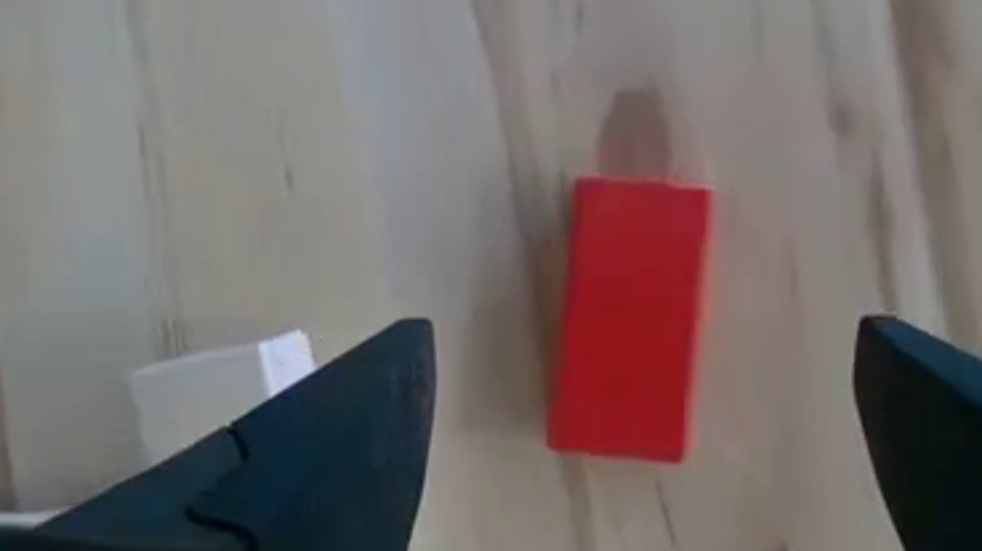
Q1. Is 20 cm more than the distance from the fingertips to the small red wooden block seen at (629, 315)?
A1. Yes.

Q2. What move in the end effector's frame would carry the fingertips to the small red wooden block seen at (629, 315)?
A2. 0.2 cm right / 3.4 cm down / 7.4 cm forward.

